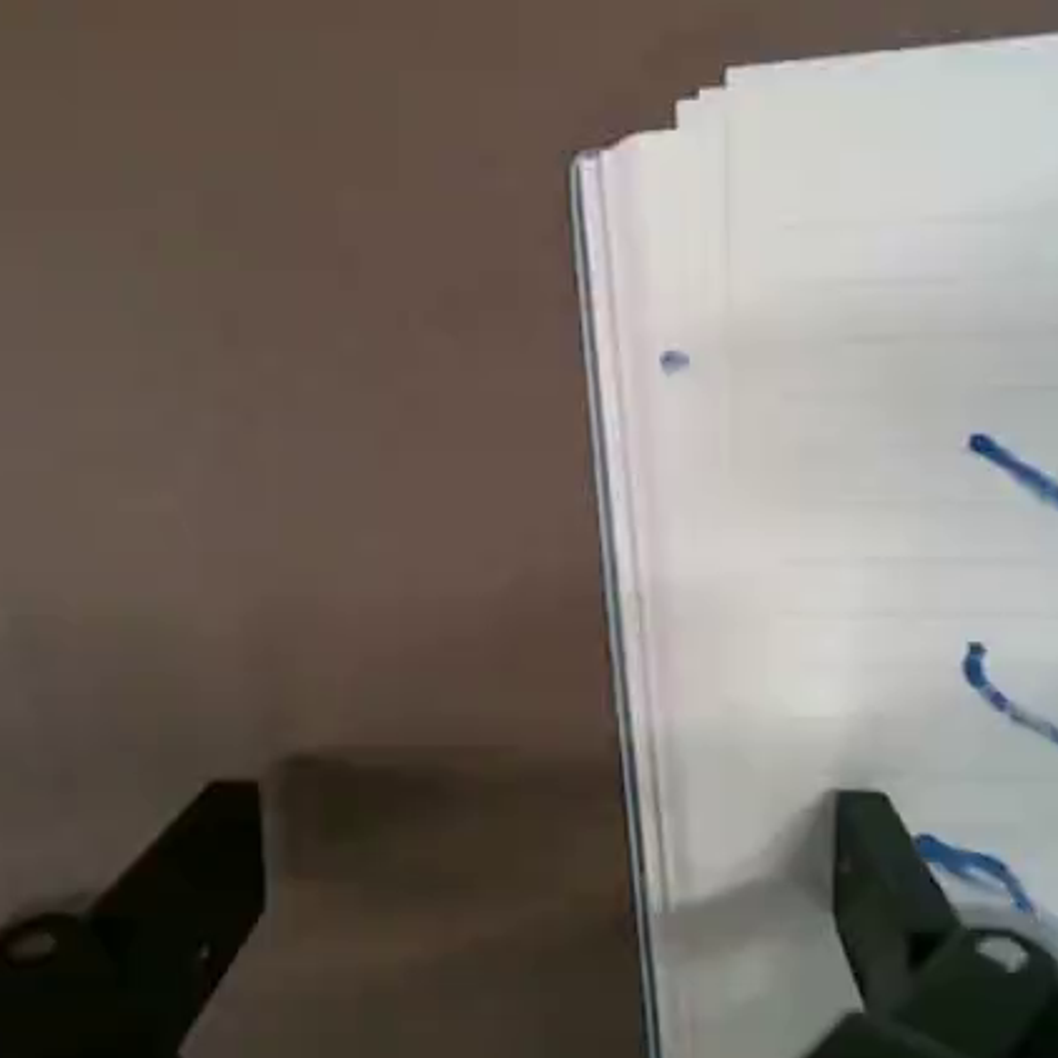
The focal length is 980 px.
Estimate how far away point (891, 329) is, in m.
0.14
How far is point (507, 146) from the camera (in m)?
0.15
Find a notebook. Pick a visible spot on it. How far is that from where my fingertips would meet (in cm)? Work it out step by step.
Where the fingertips would meet: at (552, 801), depth ≈ 15.6 cm
Notebook: at (996, 344), depth ≈ 13.7 cm
Forward = object depth - fingertip depth = 13.7 - 15.6 = -1.9 cm
Right of the fingertips ≈ 6.4 cm
Down from the fingertips ≈ -7.0 cm
Total distance = sqrt(forward^2 + right^2 + down^2) = sqrt((-1.9)^2 + 6.4^2 + (-7.0)^2) = 9.7 cm
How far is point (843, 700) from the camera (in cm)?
14.2
